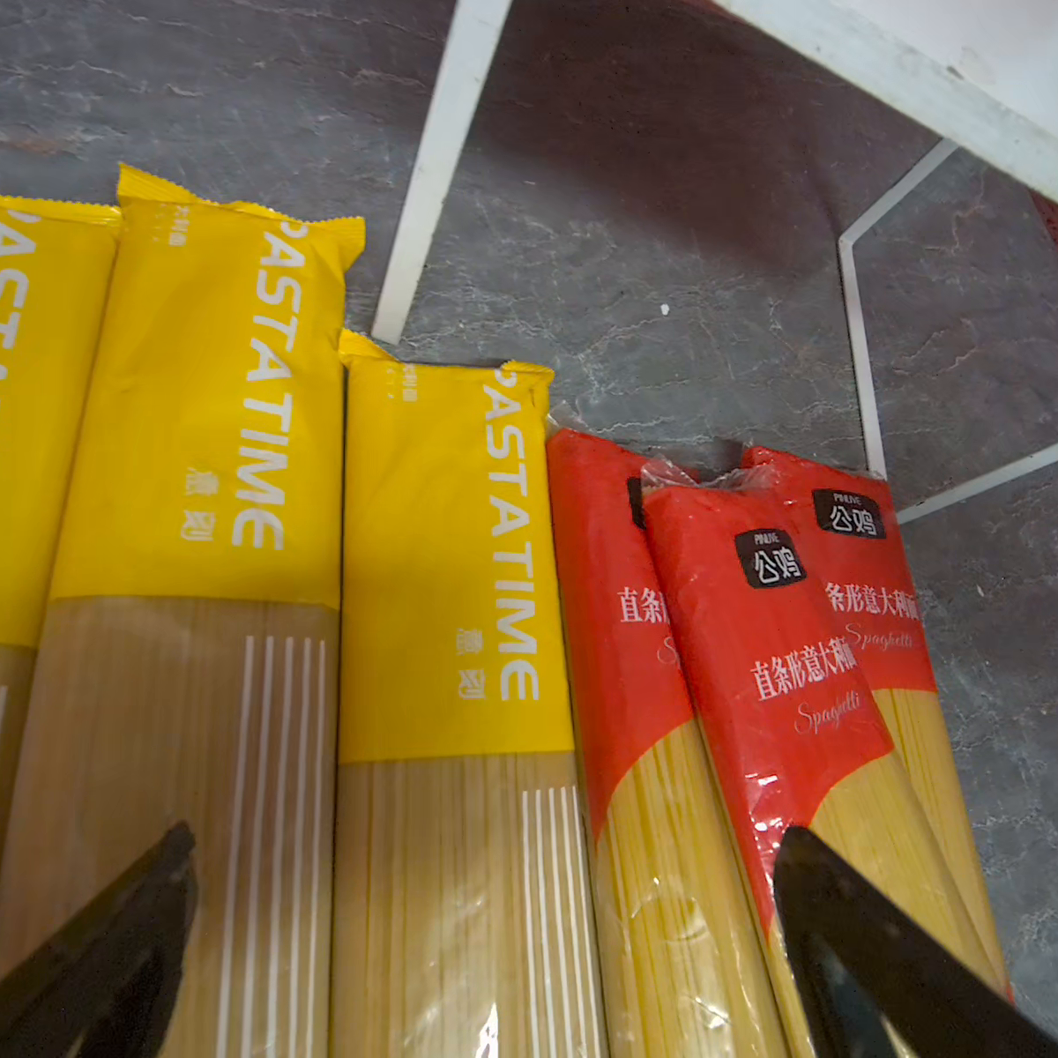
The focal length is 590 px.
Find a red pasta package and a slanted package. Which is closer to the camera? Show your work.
Red pasta package: at (793, 729), depth ≈ 20.3 cm
Slanted package: at (465, 949), depth ≈ 16.7 cm
Compare the depths: 16.7 < 20.3
Closer: slanted package
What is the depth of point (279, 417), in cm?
20.1
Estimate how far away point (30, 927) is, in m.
0.14
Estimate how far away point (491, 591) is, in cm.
20.7
